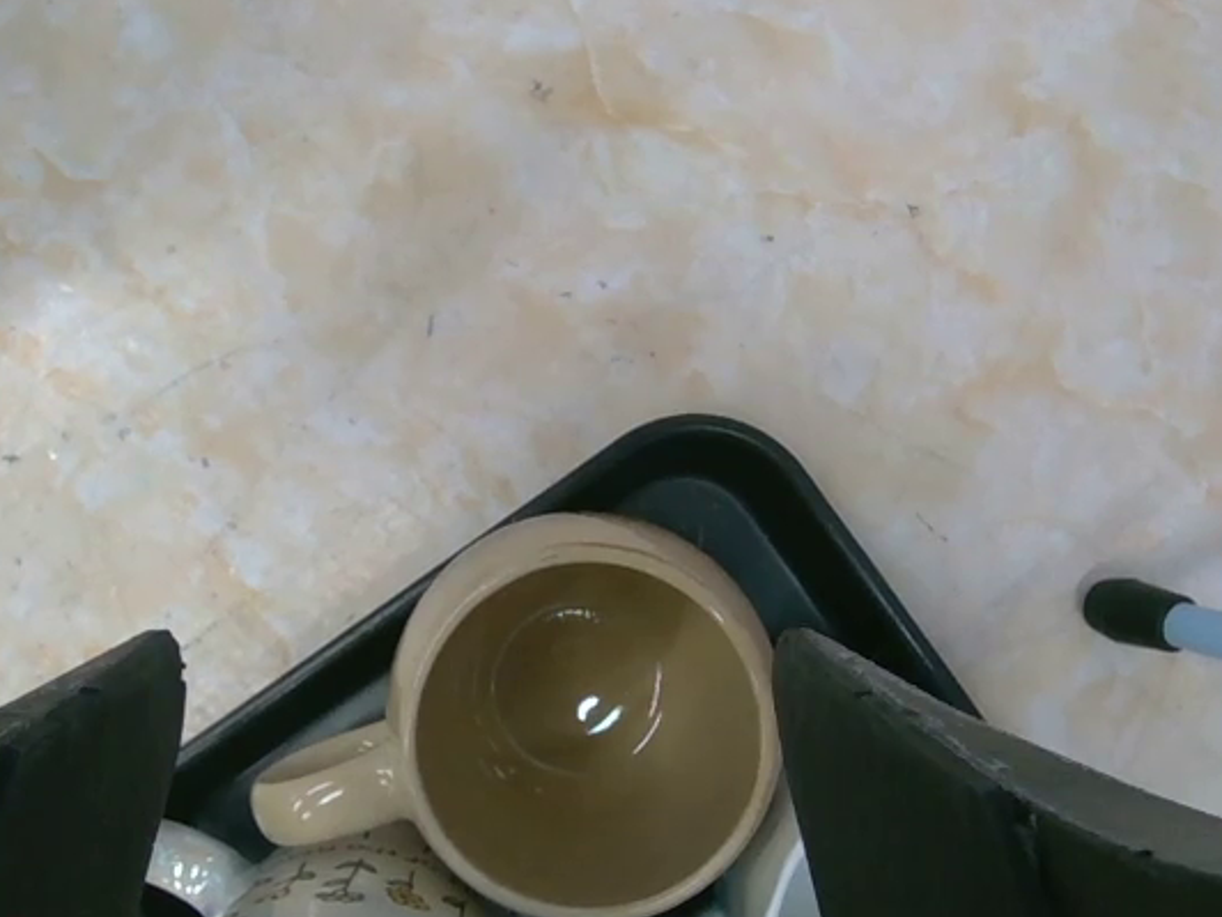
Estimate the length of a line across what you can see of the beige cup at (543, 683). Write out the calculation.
Actual size ≈ 8.9 cm
Opposite edges: (484, 892), (591, 516)
Size in pixels = √((591 − 484)² + (892 − 516)²) = 391 px
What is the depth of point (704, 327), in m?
0.315
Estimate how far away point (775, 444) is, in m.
0.290
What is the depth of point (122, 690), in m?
0.124
